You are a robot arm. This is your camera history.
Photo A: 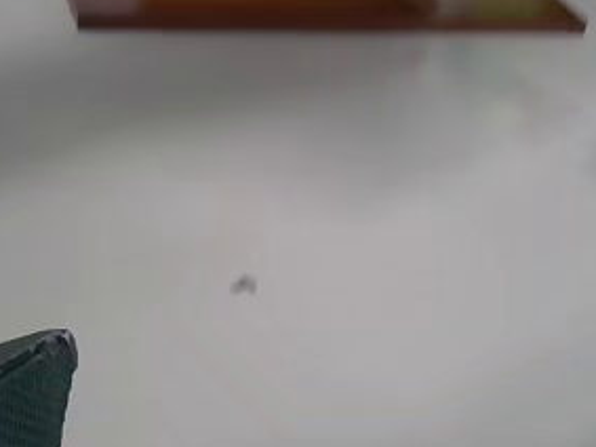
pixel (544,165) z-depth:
14.9 inches
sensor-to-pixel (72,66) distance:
14.5 inches
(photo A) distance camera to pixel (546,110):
16.6 inches
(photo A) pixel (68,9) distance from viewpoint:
16.1 inches
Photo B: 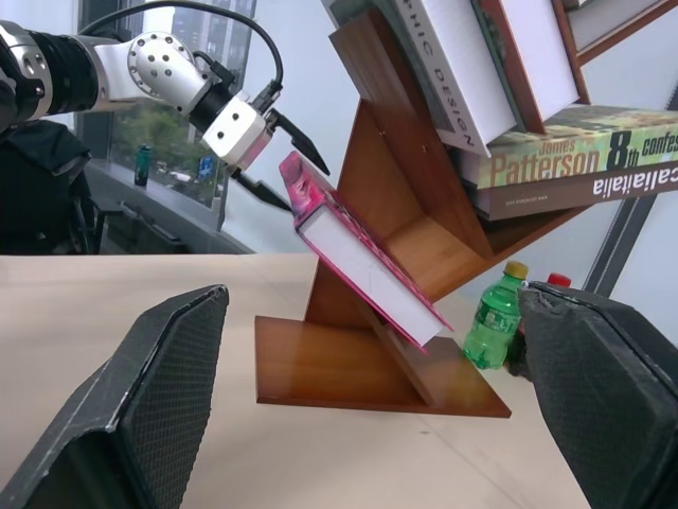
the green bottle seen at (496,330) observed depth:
21.6 inches
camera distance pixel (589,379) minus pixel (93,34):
-12.4 inches
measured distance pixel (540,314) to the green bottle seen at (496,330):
19.5 inches
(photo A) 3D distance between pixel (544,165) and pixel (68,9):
9.4 inches
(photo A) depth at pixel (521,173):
14.5 inches
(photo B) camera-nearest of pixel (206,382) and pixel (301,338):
Pixel (206,382)
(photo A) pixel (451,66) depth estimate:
17.4 inches
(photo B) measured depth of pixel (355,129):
19.7 inches
